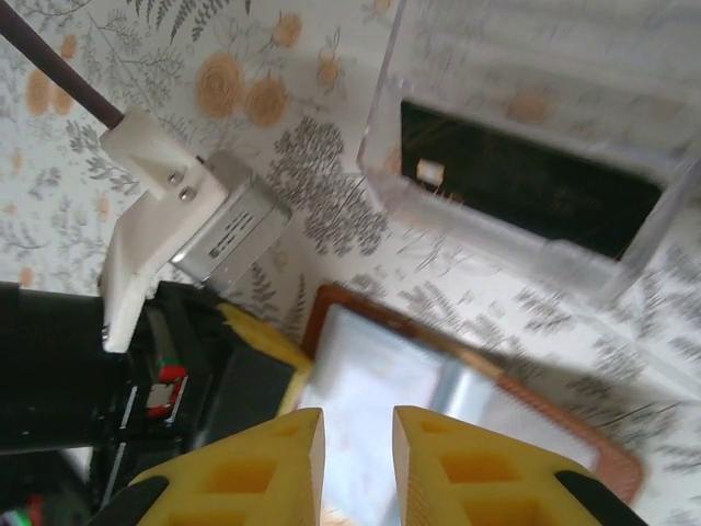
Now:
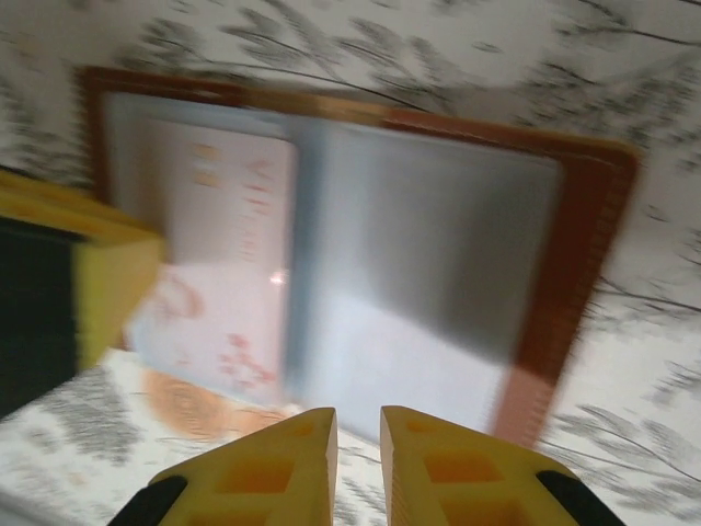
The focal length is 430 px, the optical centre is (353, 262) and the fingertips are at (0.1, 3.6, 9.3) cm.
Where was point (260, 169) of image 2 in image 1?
[413, 380]
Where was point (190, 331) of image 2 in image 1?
[339, 460]
